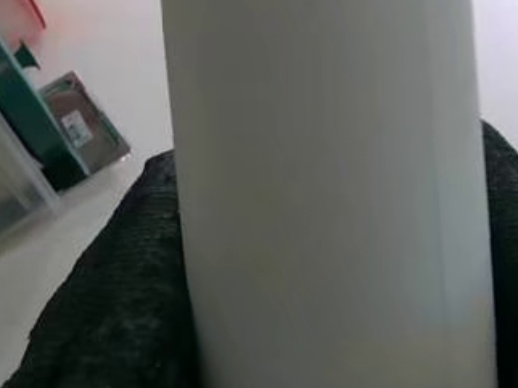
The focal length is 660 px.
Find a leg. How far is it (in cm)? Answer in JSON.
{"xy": [314, 78], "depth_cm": 5.9}
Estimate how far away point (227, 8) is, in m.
0.060
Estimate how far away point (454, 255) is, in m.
0.061
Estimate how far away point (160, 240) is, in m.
0.067
